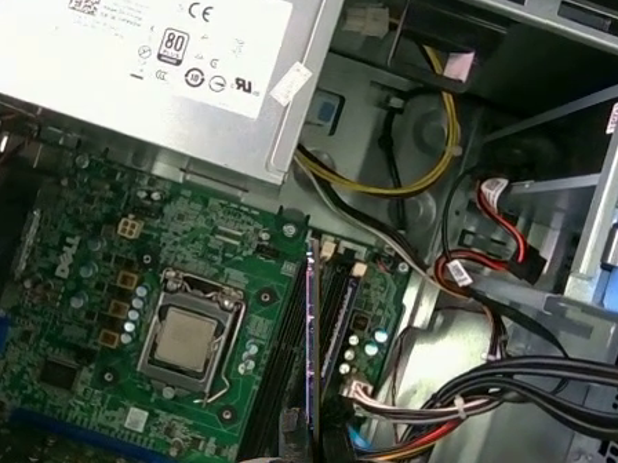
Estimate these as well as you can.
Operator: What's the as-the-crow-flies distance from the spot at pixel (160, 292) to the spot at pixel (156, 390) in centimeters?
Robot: I get 6.0cm.
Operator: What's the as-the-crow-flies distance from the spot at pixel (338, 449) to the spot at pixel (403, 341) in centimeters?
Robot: I get 21.7cm.
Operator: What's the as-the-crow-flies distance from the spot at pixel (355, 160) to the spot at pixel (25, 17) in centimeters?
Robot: I get 20.8cm.
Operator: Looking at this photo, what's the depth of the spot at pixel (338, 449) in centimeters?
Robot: It's roughly 13.4cm from the lens.
